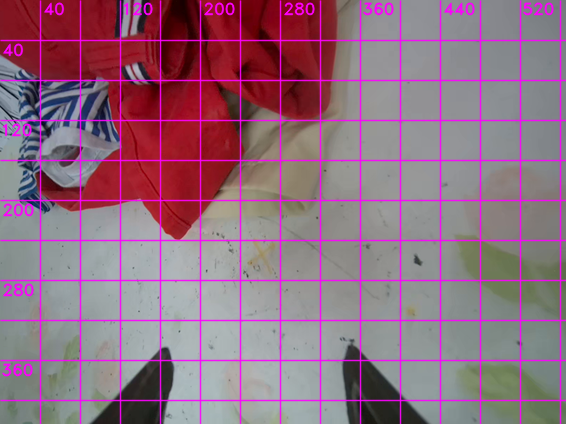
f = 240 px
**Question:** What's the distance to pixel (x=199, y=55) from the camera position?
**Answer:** 15.0 cm

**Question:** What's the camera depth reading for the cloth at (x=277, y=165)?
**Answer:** 15.0 cm

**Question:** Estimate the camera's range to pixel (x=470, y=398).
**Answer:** 12.4 cm

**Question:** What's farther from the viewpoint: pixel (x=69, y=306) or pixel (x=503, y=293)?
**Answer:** Pixel (x=69, y=306)

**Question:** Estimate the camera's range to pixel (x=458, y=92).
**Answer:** 15.0 cm

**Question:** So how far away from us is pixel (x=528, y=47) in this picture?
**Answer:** 14.3 cm

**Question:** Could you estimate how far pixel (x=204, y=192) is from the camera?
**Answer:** 16.0 cm

